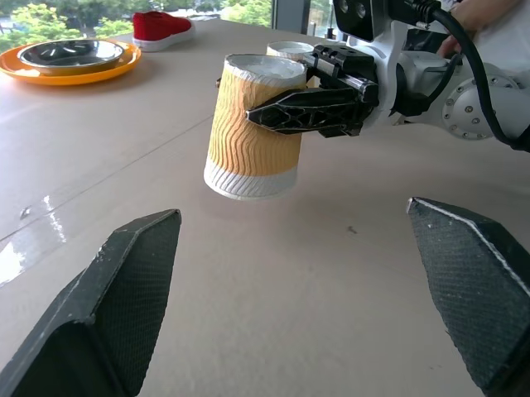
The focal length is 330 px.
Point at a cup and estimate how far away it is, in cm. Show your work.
Position in the image: (252, 160)
Endpoints: (246, 199), (265, 55)
Span in pixels = √((265 − 246)² + (199 − 55)²) = 145 px
Physical span ≈ 10.2 cm
Depth = focal length × physical span ÷ span in pixels = 330 × 10.2 ÷ 145 = 23.2 cm
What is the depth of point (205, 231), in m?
0.246
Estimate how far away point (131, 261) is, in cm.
6.9
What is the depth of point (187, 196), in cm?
27.6
